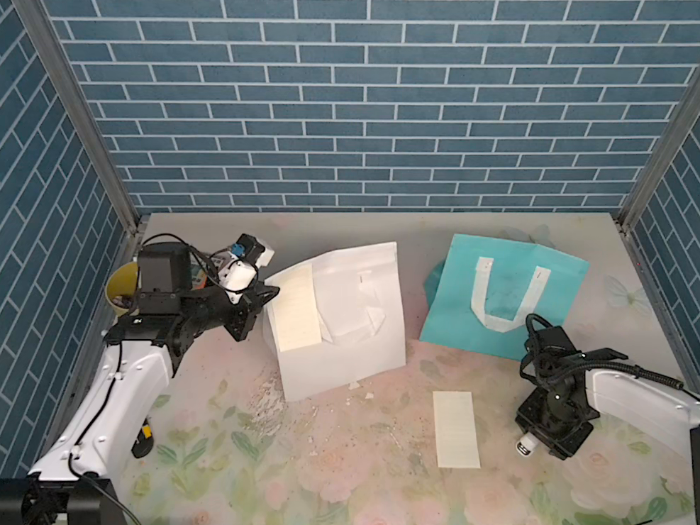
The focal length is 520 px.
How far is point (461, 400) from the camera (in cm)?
94.0
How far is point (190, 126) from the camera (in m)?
1.074
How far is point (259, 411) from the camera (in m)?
0.929
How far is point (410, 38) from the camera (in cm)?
93.6
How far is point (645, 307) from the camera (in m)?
1.090
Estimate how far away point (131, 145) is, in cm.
111.2
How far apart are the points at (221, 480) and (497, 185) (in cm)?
83.7
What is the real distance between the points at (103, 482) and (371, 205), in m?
0.922
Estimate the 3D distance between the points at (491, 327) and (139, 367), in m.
0.612
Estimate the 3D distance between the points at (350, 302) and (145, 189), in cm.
63.0
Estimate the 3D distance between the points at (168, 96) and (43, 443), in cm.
68.1
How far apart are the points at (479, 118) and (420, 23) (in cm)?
24.0
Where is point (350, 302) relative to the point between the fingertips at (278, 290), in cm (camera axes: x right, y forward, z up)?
11.3, 5.7, -2.3
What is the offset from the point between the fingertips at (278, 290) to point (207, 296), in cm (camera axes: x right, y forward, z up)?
-8.0, -10.8, -0.2
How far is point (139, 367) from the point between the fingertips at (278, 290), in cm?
30.2
